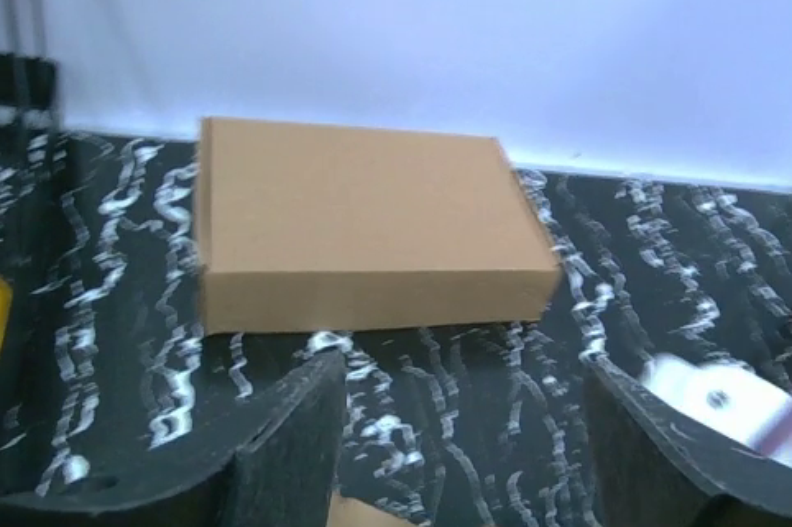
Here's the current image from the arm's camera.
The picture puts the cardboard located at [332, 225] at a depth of 0.464 meters.
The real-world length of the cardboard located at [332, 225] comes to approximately 0.261 meters.
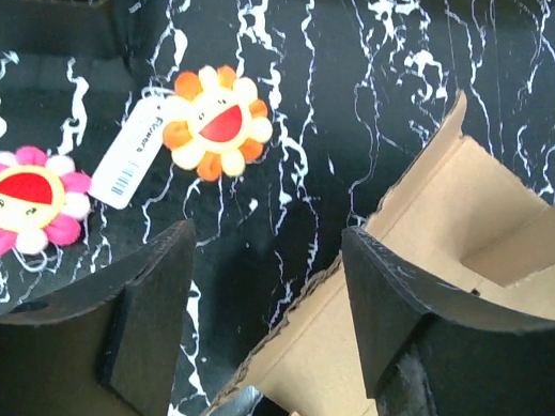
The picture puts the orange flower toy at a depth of 0.255 meters.
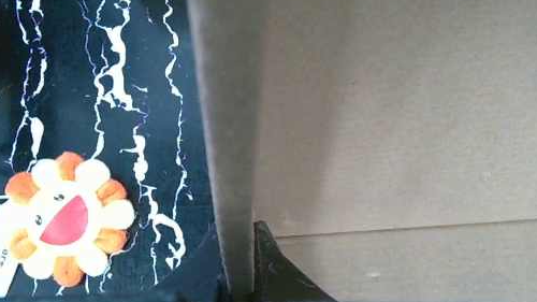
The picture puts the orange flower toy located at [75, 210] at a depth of 0.222 meters.
